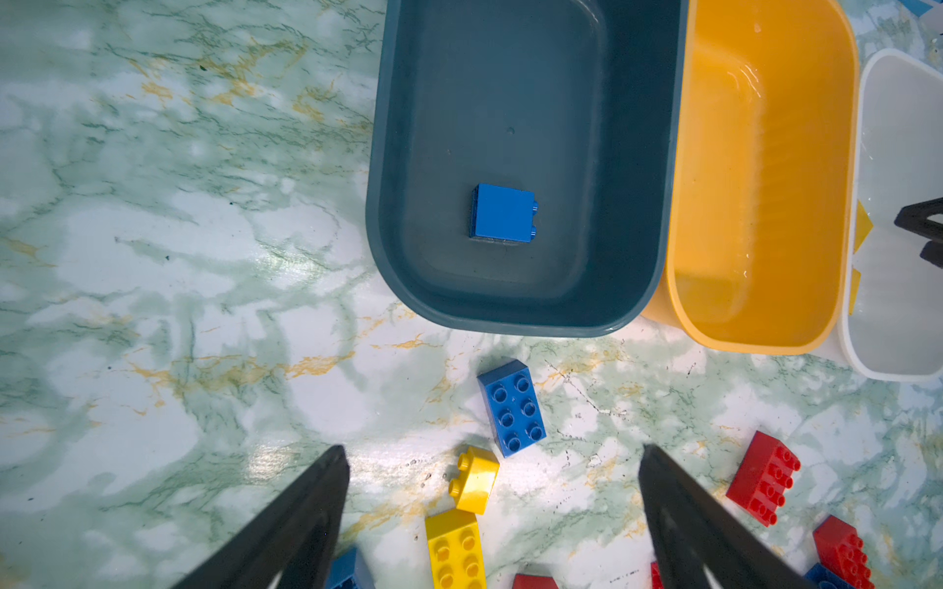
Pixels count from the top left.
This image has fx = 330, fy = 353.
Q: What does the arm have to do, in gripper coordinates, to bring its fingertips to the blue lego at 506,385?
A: 13 millimeters to the right; 70 millimeters down; 101 millimeters forward
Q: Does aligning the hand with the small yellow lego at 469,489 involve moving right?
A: no
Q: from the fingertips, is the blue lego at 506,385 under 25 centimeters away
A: yes
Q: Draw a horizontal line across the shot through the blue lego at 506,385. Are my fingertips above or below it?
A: below
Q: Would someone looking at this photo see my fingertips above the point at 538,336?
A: no
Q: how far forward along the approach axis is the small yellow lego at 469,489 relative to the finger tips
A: 71 millimeters
